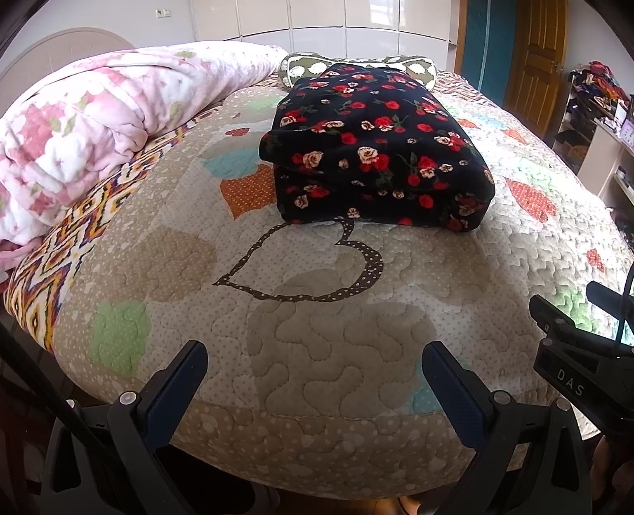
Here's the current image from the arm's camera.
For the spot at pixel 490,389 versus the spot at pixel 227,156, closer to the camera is the spot at pixel 490,389.
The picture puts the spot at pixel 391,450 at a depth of 5 inches.
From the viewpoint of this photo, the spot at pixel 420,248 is 8 inches away.
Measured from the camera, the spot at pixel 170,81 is 16 inches away.
